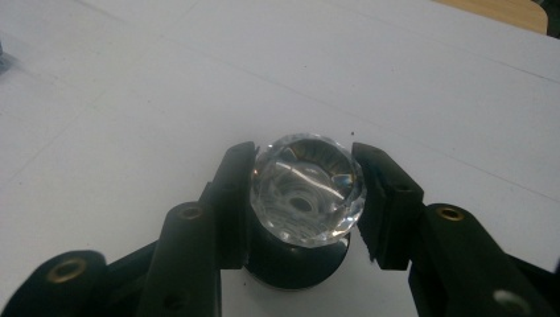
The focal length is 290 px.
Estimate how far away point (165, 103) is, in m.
0.18
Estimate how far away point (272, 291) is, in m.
0.14
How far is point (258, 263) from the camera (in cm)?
11.4
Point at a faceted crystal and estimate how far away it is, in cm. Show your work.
Location: (308, 188)
Opposite edges: (253, 181), (363, 199)
Apparent span = sqrt((363 - 253)**2 + (199 - 181)**2) = 111 px
Real span ~ 3.4 cm
Depth = focal length * real span / apparent span = 290 * 3.4 / 111 = 8.9 cm
